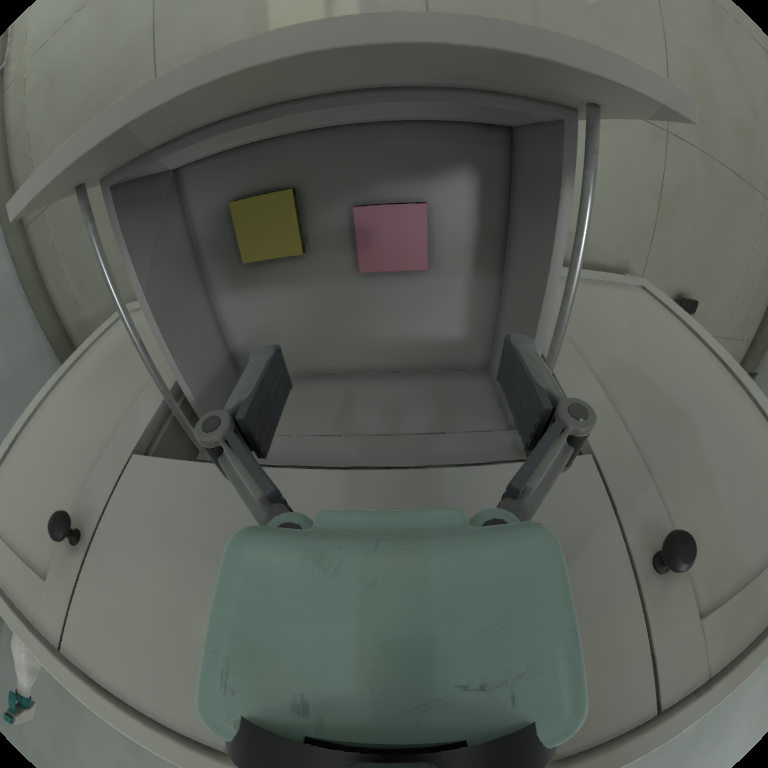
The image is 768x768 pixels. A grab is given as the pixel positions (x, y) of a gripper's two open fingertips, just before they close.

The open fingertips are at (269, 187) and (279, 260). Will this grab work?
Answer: Yes

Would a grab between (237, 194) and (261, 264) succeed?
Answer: Yes

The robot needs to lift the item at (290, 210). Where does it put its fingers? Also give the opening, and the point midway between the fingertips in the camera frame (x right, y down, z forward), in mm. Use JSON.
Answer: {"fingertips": [[233, 232], [306, 219]], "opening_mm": 90, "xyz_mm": [-129, -176, 299]}

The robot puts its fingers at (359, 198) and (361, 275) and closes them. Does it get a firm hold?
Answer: Yes

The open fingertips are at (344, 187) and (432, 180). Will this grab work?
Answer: No

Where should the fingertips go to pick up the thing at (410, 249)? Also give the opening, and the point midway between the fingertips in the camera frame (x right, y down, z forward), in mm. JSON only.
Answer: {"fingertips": [[350, 239], [433, 235]], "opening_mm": 90, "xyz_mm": [8, -158, 310]}

